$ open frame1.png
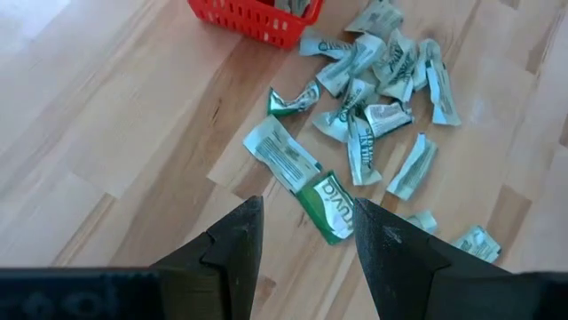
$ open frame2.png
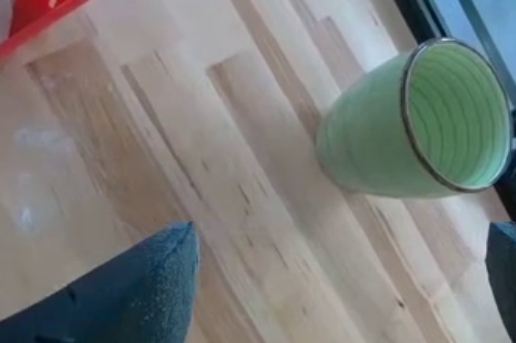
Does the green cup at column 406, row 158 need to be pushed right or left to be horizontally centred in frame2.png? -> Left
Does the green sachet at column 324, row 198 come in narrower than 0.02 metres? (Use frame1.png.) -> Nope
